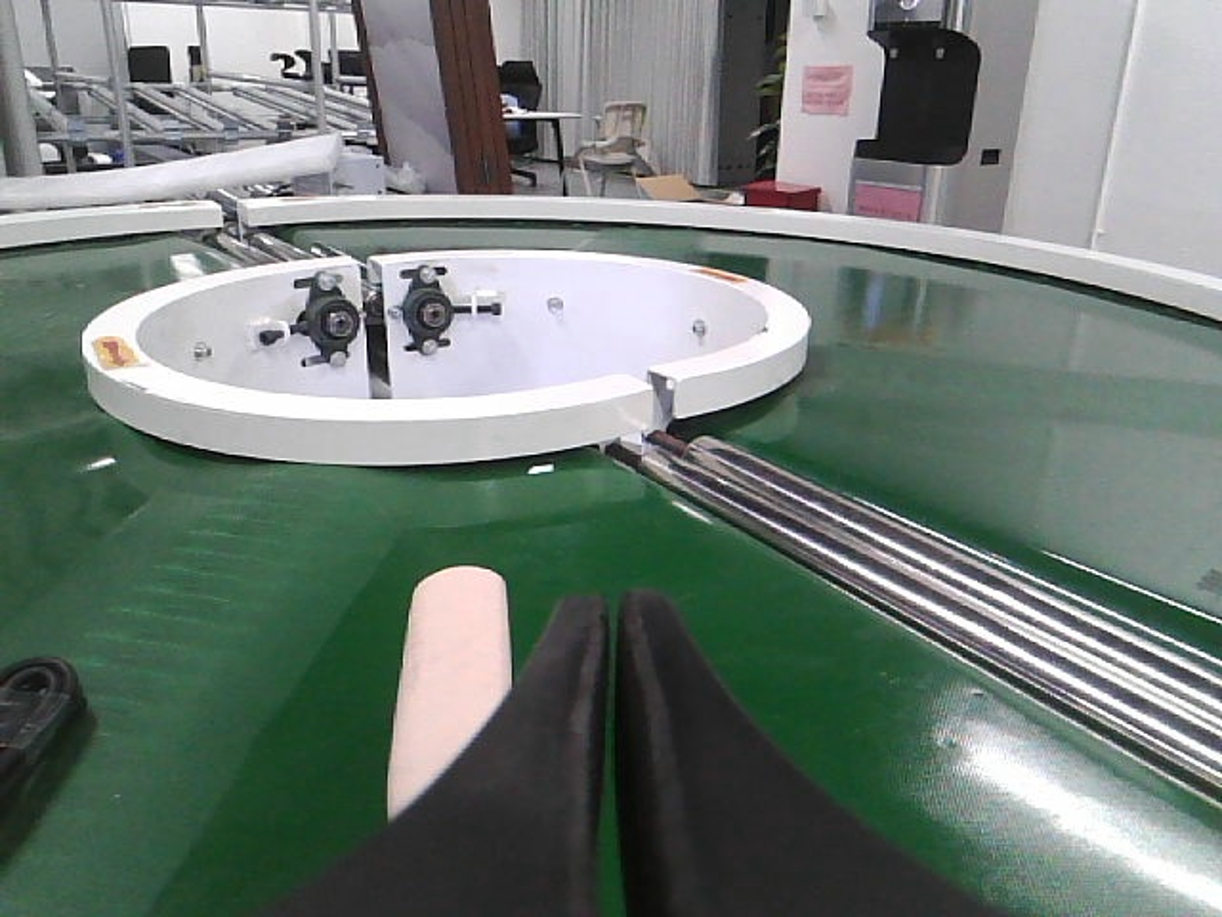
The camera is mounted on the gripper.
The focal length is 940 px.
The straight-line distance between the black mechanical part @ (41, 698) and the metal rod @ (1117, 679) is 0.45 metres.
